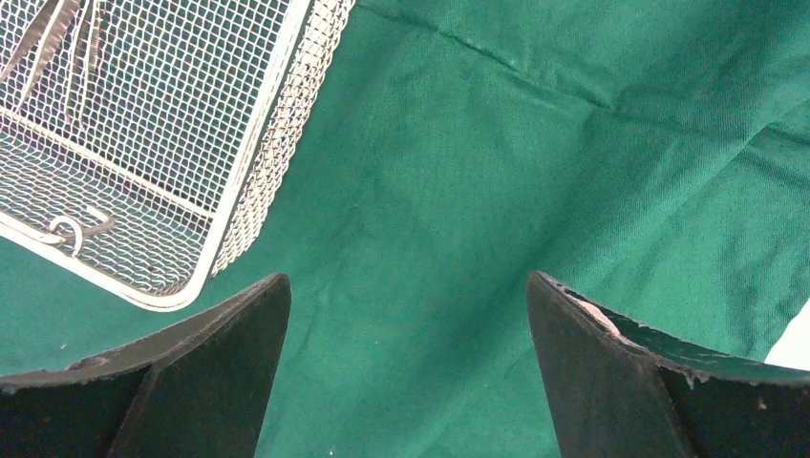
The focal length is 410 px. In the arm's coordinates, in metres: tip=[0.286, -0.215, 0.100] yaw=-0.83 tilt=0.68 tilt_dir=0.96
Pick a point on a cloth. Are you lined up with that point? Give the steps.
Cloth: at (566, 138)
Spot straight below the gripper: (434, 230)
Offset right in the picture ≈ 0.068 m
Offset up in the picture ≈ 0.050 m
Picture right, in the arm's axes = (cos(yaw), sin(yaw)) = (cos(-0.83), sin(-0.83)) = (0.675, -0.738)
Picture up, in the arm's axes = (-sin(yaw), cos(yaw)) = (0.738, 0.675)
Move = offset right · picture right + offset up · picture up = 0.068 · (0.675, -0.738) + 0.050 · (0.738, 0.675) = (0.083, -0.016) m
Goal = tip + move = (0.286, -0.215) + (0.083, -0.016) = (0.369, -0.231) m
Length of the move = √(0.083² + (-0.016)²) = 0.085 m
Lined up (within 0.02 m)? 0.085 ≥ 0.02, so no
